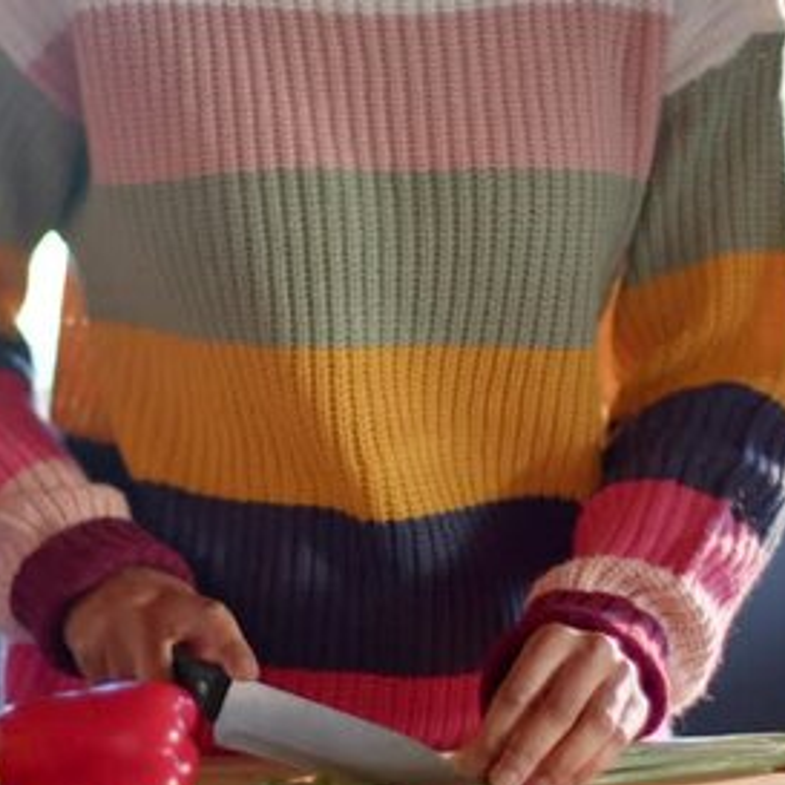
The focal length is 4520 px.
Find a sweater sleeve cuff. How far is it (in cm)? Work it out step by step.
Pixel: (81, 576)
Edges: (15, 616), (148, 533)
Apparent span = √((148 - 15)² + (616 - 533)²) = 157 px
True span ≈ 7.5 cm
Distance from the camera = focal length × true span / apparent span = 4520 × 7.5 / 157 = 215.9 cm
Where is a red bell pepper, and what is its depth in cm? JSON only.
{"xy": [93, 766], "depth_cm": 198.3}
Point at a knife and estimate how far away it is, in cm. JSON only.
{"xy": [311, 734], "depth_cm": 204.7}
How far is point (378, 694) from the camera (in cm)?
230.1
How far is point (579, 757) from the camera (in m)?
2.06
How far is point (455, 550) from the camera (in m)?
2.29
